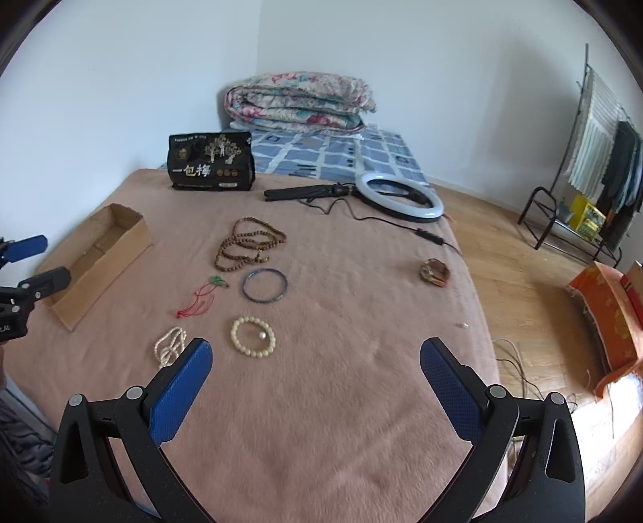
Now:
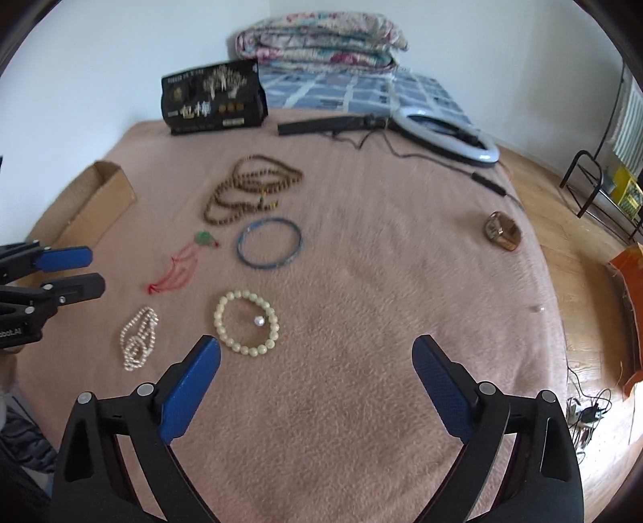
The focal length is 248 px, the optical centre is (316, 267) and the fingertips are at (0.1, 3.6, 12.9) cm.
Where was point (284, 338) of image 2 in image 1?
[279, 345]
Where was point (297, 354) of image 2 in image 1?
[288, 355]
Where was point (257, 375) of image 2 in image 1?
[262, 369]
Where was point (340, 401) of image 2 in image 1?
[317, 383]
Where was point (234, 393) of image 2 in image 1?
[247, 381]
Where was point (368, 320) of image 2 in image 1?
[332, 334]
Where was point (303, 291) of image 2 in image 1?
[290, 317]
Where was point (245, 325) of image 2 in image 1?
[252, 338]
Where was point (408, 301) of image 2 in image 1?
[359, 322]
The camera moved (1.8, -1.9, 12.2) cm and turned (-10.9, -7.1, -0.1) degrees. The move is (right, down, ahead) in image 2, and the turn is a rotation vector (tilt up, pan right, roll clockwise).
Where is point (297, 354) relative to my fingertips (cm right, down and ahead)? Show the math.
Same point in image 1: (288, 355)
Lens distortion: small
With the camera's turn undone = (288, 355) rotated by (10.9, 7.1, 0.1) degrees = (319, 304)
Parallax in y = 304 - 354 = -50 px
Pixels from centre = 304 - 267 = 37 px
Depth = (focal length * move down - pixels from centre * move ahead) / parallax = (248 * (-1.9) - 37 * 12.2) / (-50) = (-471.2 - 451.4) / (-50) = -922.6 / (-50) = 18.5 cm
Right of the camera ≈ -1.5 cm
Down from the camera ≈ 6.7 cm
Offset = (right, down, depth) - fingertips = (-1.5, 6.7, 18.5) - (0.1, 3.6, 12.9) = (-1.6, 3.1, 5.6) cm
Would the fingertips close on that exact spot? no
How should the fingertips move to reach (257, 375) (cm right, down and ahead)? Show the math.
Same point in image 1: (262, 369)
Lens distortion: small
With the camera's turn undone = (262, 369) rotated by (10.9, 7.1, 0.1) degrees = (296, 316)
Parallax in y = 316 - 375 = -59 px
Pixels from centre = 316 - 267 = 49 px
Depth = (focal length * move down - pixels from centre * move ahead) / parallax = (248 * (-1.9) - 49 * 12.2) / (-59) = (-471.2 - 597.8) / (-59) = -1069 / (-59) = 18.1 cm
Right of the camera ≈ -4.7 cm
Down from the camera ≈ 8.6 cm
Offset = (right, down, depth) - fingertips = (-4.7, 8.6, 18.1) - (0.1, 3.6, 12.9) = (-4.8, 5.0, 5.2) cm
Would the fingertips close on that exact spot? no
